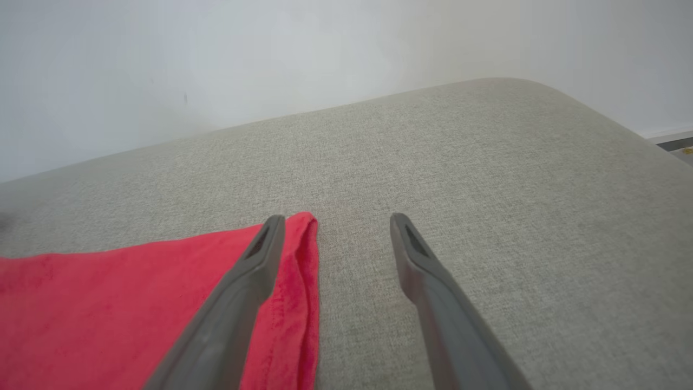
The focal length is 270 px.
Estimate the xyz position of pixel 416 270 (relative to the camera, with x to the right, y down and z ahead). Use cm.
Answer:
(2.1, 1.7, 8.2)

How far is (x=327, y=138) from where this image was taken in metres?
0.239

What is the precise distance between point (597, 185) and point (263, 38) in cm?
43.0

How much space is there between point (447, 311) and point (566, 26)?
0.578m

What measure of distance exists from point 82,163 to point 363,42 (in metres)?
0.407

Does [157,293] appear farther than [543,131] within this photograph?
No

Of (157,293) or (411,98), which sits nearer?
(157,293)

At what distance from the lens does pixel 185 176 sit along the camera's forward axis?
228mm

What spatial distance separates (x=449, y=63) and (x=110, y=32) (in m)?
0.507

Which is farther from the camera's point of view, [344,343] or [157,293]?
[157,293]

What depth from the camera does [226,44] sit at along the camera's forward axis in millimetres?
381

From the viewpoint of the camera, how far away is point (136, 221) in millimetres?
189

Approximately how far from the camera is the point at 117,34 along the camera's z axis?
0.354 m

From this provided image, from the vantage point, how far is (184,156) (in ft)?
0.868

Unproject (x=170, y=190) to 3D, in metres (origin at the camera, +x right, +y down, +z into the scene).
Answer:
(-0.145, -0.021, 0.213)

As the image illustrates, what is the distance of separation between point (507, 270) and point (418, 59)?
409mm

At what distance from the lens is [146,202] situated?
207 mm

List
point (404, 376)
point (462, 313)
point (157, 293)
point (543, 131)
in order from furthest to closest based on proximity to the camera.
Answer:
1. point (543, 131)
2. point (157, 293)
3. point (404, 376)
4. point (462, 313)

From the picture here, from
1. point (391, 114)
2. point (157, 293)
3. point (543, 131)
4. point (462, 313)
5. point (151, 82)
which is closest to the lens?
point (462, 313)

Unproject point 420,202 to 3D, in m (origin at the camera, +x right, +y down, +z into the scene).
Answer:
(0.045, -0.009, 0.167)

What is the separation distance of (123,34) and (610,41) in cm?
77.2

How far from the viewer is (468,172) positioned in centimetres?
18.3

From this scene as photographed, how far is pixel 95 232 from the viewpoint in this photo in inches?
7.40
